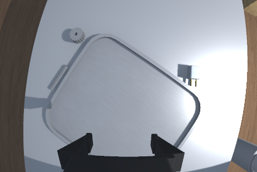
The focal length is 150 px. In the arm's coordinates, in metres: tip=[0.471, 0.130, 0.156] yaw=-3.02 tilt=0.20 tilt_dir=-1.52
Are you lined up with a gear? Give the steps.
Gear: pixel (77, 35)
Going straight down, the gripper lands at: (123, 115)
Offset right in the picture: about -0.099 m
Offset up in the picture: about 0.166 m
Picture right, in the arm's axes = (cos(yaw), sin(yaw)) = (cos(-3.02), sin(-3.02)) = (-0.993, -0.121)
Picture up, in the arm's axes = (-sin(yaw), cos(yaw)) = (0.121, -0.993)
Move = offset right * picture right + offset up * picture up = -0.099 * (-0.993, -0.121) + 0.166 * (0.121, -0.993) = (0.118, -0.153) m
New position = tip + move = (0.471, 0.130) + (0.118, -0.153) = (0.589, -0.023) m
Distance to move = sqrt(0.118^2 + (-0.153)^2) = 0.193 m
Lined up (within 0.02 m)? 0.193 >= 0.02, so no
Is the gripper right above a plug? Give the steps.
Plug: pixel (194, 74)
Going straight down, the gripper lands at: (123, 115)
Offset right in the picture: about 0.150 m
Offset up in the picture: about 0.086 m
Picture right, in the arm's axes = (cos(yaw), sin(yaw)) = (cos(-3.02), sin(-3.02)) = (-0.993, -0.121)
Picture up, in the arm's axes = (-sin(yaw), cos(yaw)) = (0.121, -0.993)
Move = offset right * picture right + offset up * picture up = 0.150 * (-0.993, -0.121) + 0.086 * (0.121, -0.993) = (-0.139, -0.104) m
New position = tip + move = (0.471, 0.130) + (-0.139, -0.104) = (0.332, 0.026) m
Distance to move = sqrt((-0.139)^2 + (-0.104)^2) = 0.174 m
Lined up (within 0.02 m)? 0.174 >= 0.02, so no
